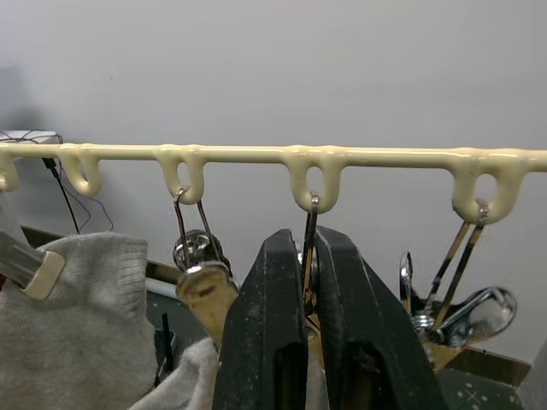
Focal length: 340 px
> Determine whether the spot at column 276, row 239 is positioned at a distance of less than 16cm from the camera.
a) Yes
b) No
a)
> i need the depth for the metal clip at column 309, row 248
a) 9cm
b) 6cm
a)
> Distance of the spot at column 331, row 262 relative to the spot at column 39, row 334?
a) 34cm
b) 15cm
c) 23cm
b)
